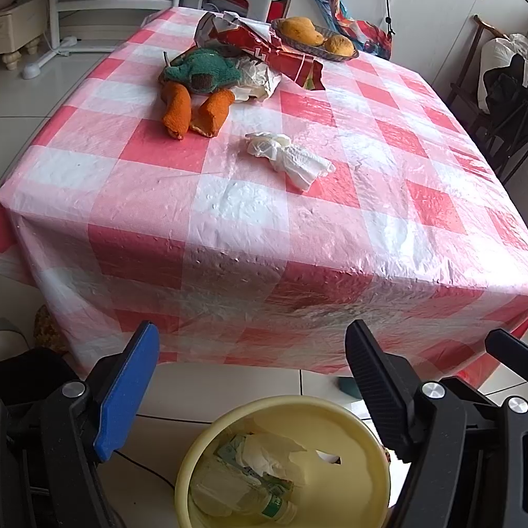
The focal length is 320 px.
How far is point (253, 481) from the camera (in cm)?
37.2
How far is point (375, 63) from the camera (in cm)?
46.9
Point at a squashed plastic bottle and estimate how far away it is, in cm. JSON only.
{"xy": [247, 498], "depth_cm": 35.9}
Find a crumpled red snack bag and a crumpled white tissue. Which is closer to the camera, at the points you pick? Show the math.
Crumpled red snack bag: pixel (268, 48), depth ≈ 24.3 cm
Crumpled white tissue: pixel (289, 154), depth ≈ 20.8 cm
Depths: 20.8 < 24.3
Closer: crumpled white tissue
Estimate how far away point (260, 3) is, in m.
0.954
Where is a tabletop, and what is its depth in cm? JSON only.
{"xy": [252, 227], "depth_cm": 18.1}
